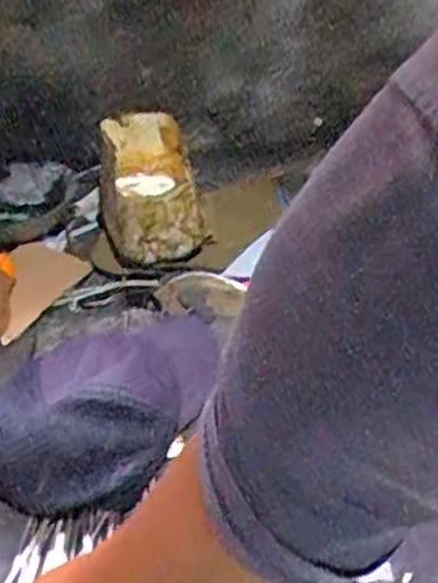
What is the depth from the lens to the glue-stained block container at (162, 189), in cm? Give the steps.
Opposite edges: (125, 112), (166, 264)
Real size across the view ~ 20.2 cm
Apparent size = sqrt((166 - 125)**2 + (264 - 112)**2) = 157 px
Focal length ~ 780 px
Depth = focal length * real size / apparent size = 780 * 20.2 / 157 = 100.4 cm
